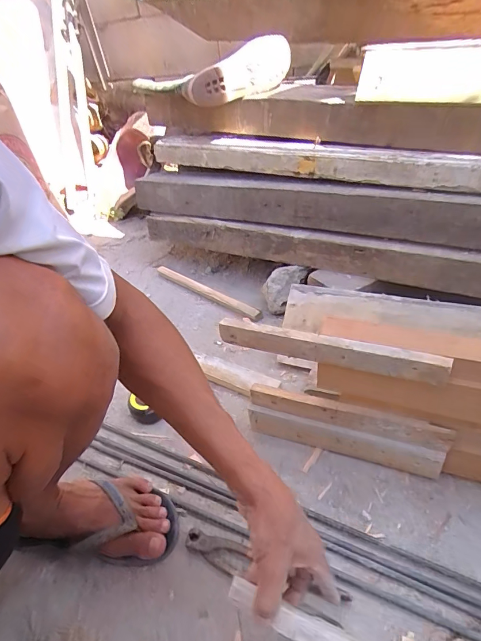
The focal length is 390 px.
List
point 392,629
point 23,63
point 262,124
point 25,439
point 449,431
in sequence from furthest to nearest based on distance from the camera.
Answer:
point 23,63
point 262,124
point 449,431
point 392,629
point 25,439

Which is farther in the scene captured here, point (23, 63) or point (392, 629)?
point (23, 63)

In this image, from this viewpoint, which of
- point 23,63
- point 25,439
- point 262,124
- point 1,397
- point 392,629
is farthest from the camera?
point 23,63

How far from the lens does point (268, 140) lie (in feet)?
2.849

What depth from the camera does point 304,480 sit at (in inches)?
24.28

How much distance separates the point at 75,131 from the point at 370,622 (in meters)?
1.562

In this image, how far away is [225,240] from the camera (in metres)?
0.937

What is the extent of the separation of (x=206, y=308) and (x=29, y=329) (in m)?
0.720

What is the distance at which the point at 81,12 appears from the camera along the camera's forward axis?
1.237m

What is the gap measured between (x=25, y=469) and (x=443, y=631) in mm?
500

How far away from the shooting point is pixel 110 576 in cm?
53.1

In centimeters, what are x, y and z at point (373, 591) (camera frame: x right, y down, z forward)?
(16.8, 34.3, 49.3)

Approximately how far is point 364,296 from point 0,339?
2.173ft

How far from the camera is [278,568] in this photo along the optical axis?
0.367 metres

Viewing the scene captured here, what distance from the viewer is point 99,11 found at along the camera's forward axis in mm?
1400

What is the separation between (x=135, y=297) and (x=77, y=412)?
15.6 centimetres

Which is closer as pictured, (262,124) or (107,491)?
(107,491)

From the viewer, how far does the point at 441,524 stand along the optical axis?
0.554 metres

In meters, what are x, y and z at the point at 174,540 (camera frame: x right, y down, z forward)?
(-0.093, 0.306, 0.543)

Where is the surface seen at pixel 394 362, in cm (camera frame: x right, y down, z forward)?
(18.9, 5.1, 47.8)

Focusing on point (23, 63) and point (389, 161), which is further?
point (23, 63)

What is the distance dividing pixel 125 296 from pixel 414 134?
0.636m

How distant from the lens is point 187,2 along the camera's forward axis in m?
0.990
